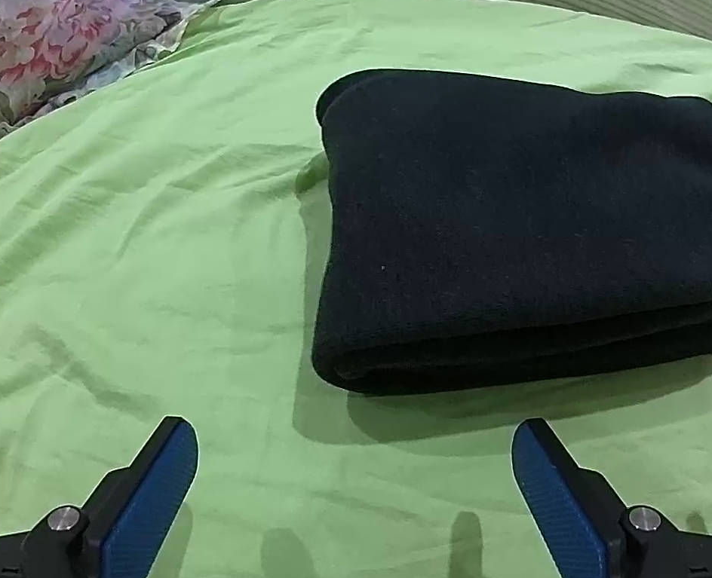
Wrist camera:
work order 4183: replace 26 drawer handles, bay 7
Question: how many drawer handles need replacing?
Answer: 26 drawer handles

Question: How far is the green bedsheet seen at [61, 281] from me, looking through this camera?
Answer: 0.220 m

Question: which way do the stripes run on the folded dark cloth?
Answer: it has no stripes, it's plain

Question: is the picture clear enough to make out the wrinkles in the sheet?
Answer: yes, the wrinkles show up clearly, though the image is a bit soft and grainy.

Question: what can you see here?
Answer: folded black cloth, green sheet, floral fabric, gripper fingers

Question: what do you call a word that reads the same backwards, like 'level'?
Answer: a palindrome

